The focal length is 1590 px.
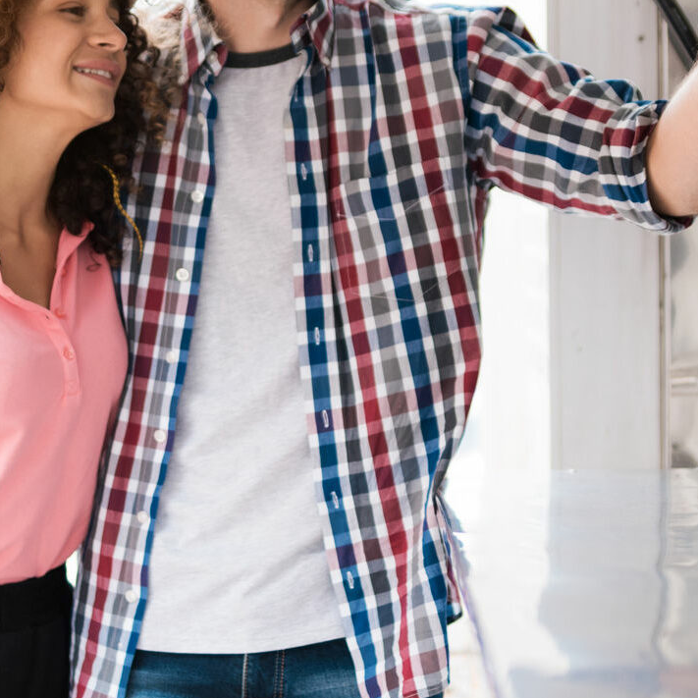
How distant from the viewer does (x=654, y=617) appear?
170 cm

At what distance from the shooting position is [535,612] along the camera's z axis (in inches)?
69.3

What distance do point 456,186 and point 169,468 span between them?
1.55 ft

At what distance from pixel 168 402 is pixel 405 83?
470mm

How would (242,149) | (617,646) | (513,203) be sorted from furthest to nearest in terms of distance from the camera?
(513,203), (242,149), (617,646)

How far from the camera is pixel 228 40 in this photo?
195 cm

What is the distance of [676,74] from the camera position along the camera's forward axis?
7.97ft

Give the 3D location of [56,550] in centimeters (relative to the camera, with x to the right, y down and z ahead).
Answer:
(-33, 22, 181)

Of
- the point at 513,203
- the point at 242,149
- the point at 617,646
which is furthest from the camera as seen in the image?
the point at 513,203

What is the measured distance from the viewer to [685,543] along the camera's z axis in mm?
2026

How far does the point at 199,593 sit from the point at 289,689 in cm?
15

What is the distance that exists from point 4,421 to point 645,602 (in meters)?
0.72

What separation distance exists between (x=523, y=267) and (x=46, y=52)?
120 centimetres

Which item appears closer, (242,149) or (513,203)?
(242,149)

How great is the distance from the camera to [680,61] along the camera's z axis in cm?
243

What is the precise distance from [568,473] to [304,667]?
83 centimetres

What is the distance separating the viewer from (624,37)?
7.98 ft

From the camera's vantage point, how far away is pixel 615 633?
1647 mm

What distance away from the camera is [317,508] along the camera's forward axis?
1804mm

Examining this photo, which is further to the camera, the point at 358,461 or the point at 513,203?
the point at 513,203

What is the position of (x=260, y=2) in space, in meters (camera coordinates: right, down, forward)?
(-0.11, -0.43, 1.94)

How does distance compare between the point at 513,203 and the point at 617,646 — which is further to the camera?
the point at 513,203

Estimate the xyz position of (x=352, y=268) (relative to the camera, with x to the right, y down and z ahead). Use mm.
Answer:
(5, -94, 1839)
